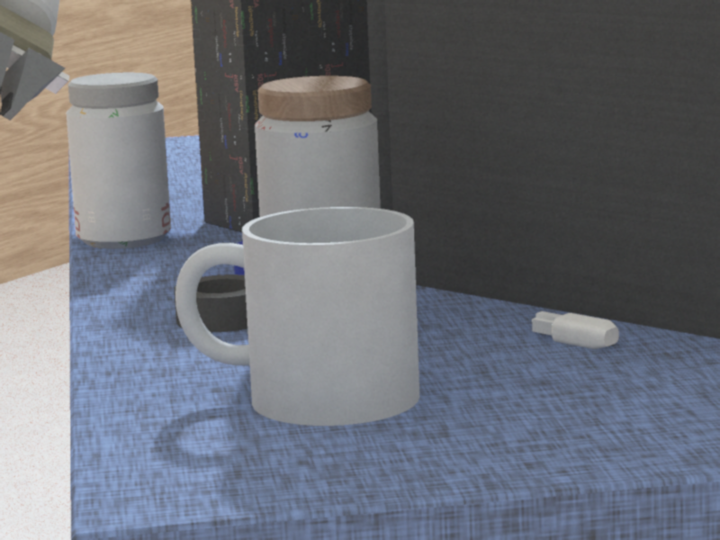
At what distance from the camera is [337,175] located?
98.4cm

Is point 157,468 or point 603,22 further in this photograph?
point 603,22

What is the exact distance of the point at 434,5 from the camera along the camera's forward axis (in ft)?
3.481

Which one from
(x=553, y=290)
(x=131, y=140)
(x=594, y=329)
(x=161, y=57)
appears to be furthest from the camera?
(x=161, y=57)

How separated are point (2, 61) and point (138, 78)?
0.117 meters

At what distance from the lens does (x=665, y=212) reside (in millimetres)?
988

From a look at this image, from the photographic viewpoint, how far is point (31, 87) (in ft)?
4.267

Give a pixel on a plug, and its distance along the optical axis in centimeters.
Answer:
(576,329), 97.4 centimeters

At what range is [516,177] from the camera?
1.048 m

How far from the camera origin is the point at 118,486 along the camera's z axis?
2.648ft

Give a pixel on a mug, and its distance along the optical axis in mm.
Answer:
[319, 313], 861 mm

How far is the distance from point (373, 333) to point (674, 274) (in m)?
0.200

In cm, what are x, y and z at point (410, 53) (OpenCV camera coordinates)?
(2.8, -12.0, 107.9)

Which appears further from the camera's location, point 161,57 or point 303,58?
point 161,57

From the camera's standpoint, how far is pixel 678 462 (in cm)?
80.8

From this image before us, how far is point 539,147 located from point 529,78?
0.121ft

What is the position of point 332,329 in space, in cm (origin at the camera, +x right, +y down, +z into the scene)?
(-1.2, 2.7, 86.2)

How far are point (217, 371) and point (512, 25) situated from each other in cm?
24.4

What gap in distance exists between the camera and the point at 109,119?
1209 mm
